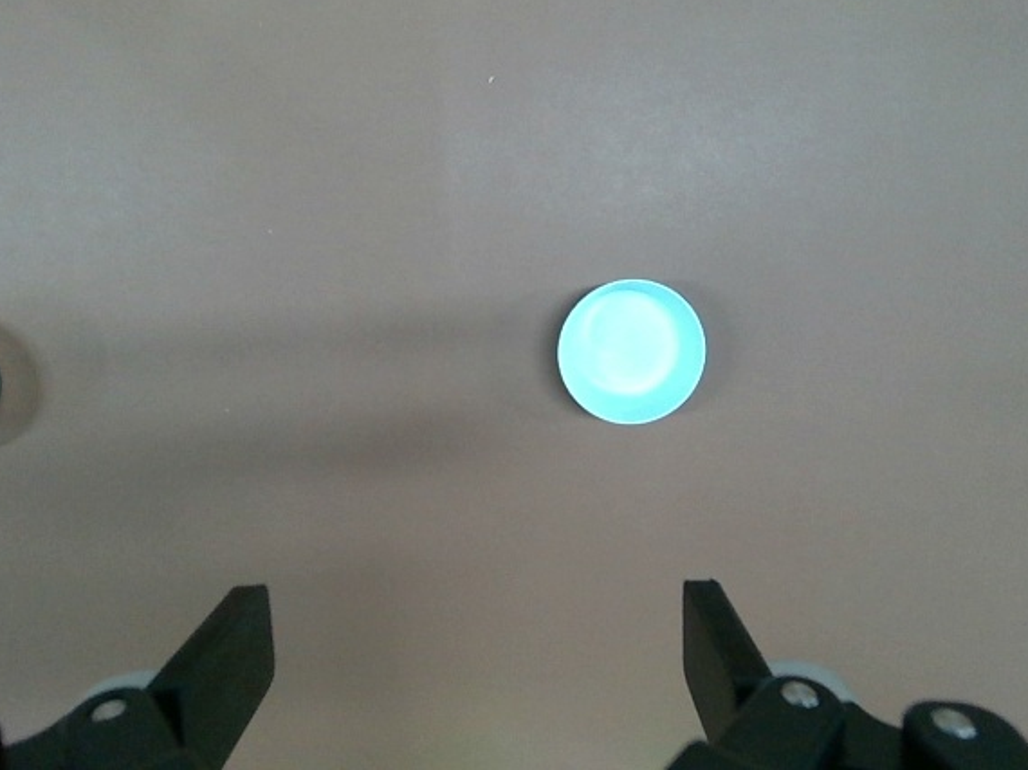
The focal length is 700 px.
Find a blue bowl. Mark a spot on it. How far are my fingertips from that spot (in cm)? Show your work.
Where the fingertips would meet: at (478, 594), depth ≈ 16.4 cm
Blue bowl: at (632, 354), depth ≈ 60.6 cm
Forward = object depth - fingertip depth = 60.6 - 16.4 = 44.2 cm
Right of the fingertips ≈ 10.4 cm
Down from the fingertips ≈ -4.7 cm
Straight-line distance = √(forward² + right² + down²) = √(44.2² + 10.4² + (-4.7)²) = 45.6 cm
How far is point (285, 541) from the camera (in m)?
0.649
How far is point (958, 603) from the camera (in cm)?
64.6
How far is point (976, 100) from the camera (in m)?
0.574
